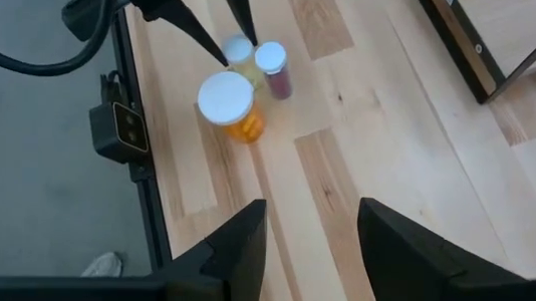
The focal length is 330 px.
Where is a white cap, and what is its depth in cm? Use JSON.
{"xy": [226, 91], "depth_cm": 26.2}
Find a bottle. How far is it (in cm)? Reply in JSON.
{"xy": [271, 58], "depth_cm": 27.0}
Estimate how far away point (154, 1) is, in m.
0.225
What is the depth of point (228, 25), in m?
0.359
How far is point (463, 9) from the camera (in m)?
0.273
